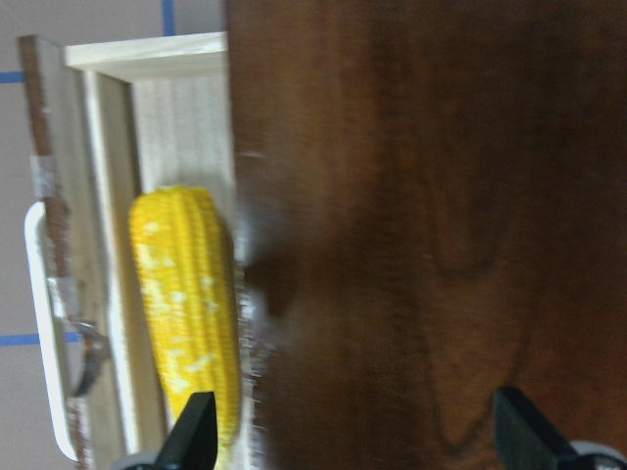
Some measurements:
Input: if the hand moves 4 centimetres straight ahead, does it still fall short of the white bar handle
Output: yes
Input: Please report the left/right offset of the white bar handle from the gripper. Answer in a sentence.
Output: Measured left/right from the fingertips, the white bar handle sits 17 centimetres left.
